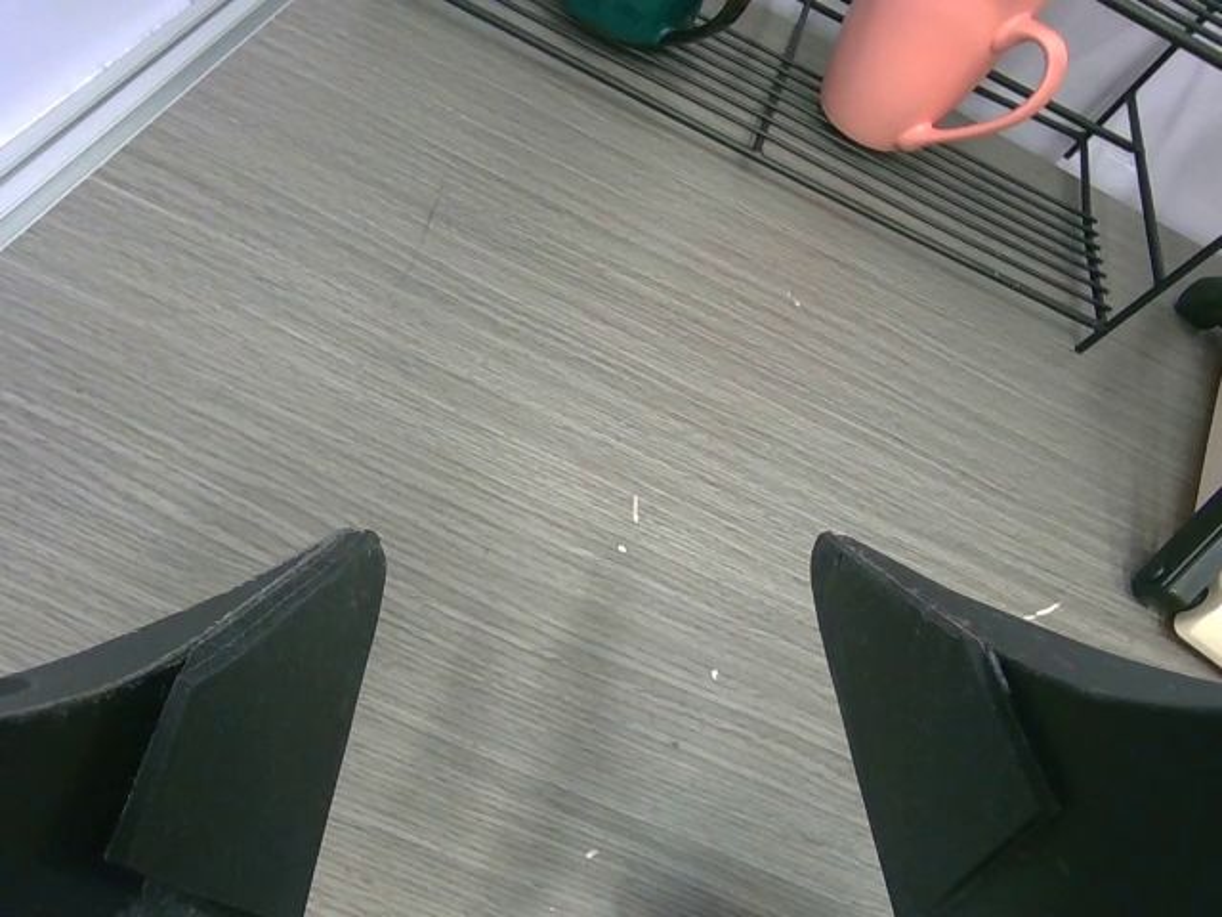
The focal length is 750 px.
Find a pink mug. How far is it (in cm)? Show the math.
Location: (909, 58)
Opposite edges: (827, 75), (1062, 75)
Apparent size = 1062 - 827 = 235 px
True size: about 11.0 cm
Distance from the camera = focal length * true size / apparent size = 750 * 11.0 / 235 = 35.1 cm
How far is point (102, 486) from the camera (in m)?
0.234
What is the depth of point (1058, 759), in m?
0.075
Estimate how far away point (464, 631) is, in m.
0.246
